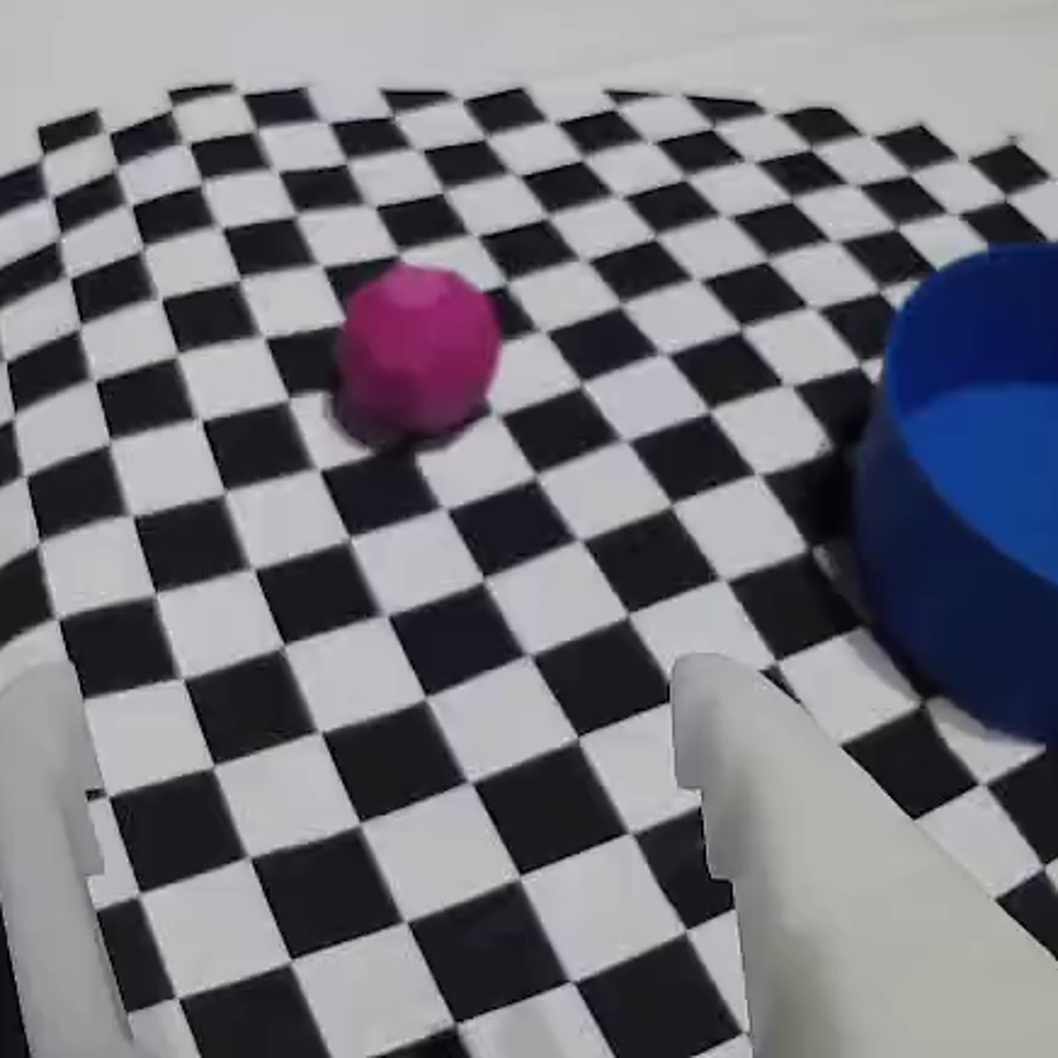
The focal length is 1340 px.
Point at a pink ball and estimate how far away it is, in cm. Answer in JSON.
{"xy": [423, 336], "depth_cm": 25.8}
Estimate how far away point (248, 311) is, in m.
0.30
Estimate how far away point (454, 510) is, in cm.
26.4
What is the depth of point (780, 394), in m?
0.29
